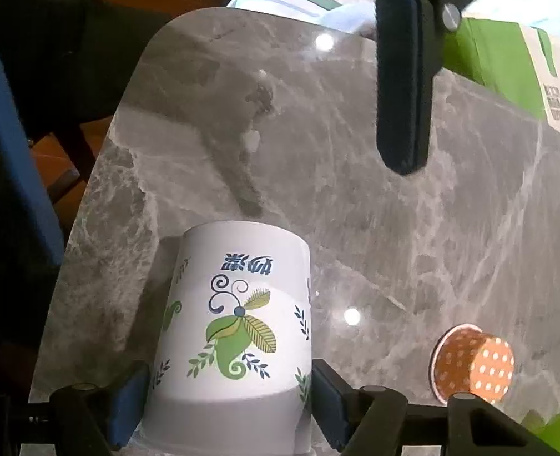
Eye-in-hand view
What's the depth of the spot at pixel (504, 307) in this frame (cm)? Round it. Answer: It's about 23 centimetres away.
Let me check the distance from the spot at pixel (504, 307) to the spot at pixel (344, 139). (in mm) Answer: 140 millimetres or so.
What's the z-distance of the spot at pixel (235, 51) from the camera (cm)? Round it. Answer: Somewhere near 20 centimetres.
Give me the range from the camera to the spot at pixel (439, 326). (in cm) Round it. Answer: Approximately 21 centimetres.
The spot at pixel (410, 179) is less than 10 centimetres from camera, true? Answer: No.
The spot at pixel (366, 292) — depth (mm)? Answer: 200 millimetres from the camera.
